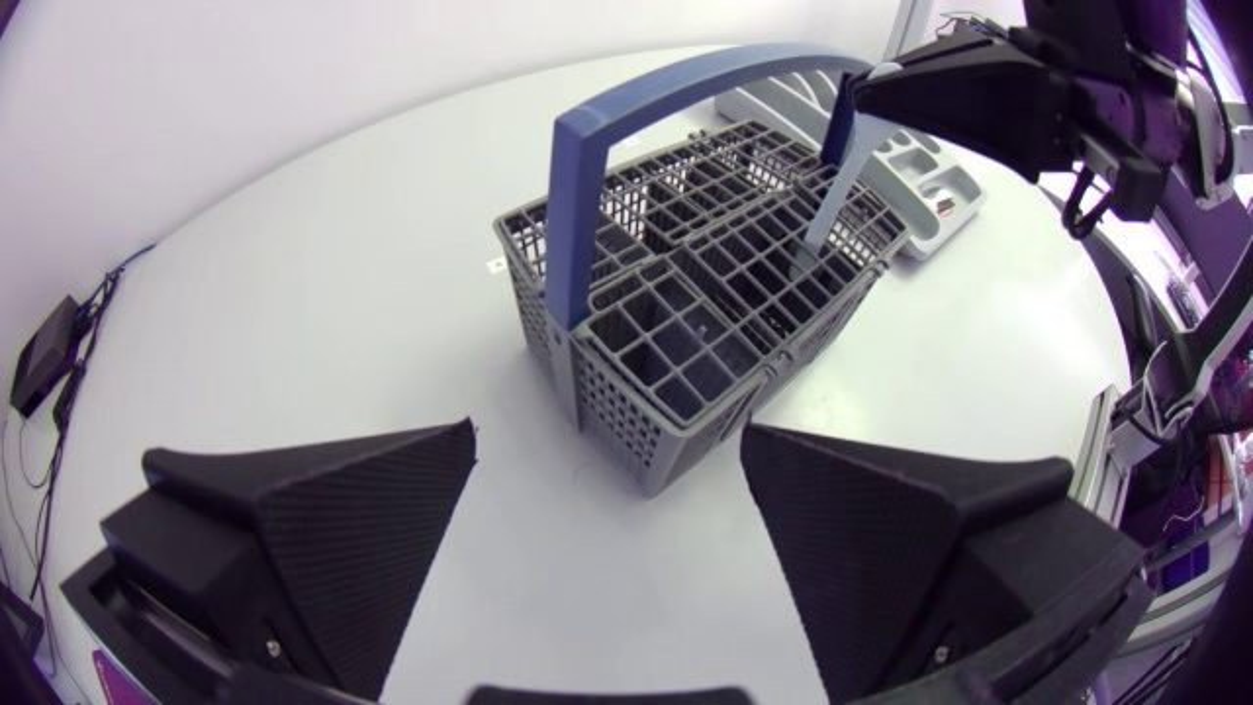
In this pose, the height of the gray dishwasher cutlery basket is 217 mm.
